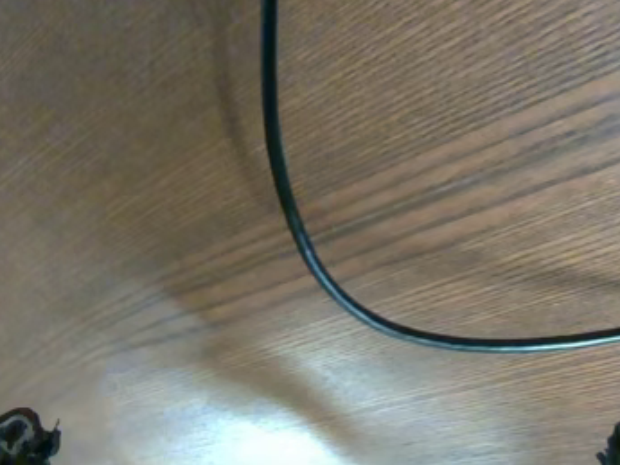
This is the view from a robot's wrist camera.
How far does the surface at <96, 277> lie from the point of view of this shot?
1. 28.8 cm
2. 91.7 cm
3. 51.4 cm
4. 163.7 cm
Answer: 1
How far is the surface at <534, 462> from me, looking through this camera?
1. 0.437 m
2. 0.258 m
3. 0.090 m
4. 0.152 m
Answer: 2
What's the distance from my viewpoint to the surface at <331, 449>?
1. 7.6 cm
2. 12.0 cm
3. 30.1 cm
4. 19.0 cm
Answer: 3
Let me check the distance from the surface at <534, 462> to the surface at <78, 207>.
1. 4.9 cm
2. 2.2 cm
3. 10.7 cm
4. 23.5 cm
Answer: 4
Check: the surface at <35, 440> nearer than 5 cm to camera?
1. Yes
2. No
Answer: 2
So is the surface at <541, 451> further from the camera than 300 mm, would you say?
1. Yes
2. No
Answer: 2
